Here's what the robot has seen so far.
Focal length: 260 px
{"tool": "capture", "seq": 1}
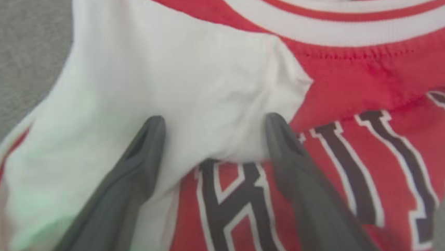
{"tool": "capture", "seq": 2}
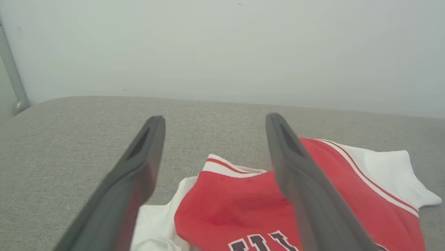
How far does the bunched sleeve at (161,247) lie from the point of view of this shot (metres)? ~0.234 meters.
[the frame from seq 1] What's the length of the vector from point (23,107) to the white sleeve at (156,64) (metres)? ~0.066 meters.
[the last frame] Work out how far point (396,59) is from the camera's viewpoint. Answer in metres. ~0.587 meters.
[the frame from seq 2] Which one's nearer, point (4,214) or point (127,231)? Point (127,231).
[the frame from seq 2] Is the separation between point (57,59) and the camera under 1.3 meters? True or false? True.
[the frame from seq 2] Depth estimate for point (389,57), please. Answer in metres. ~0.584 meters.
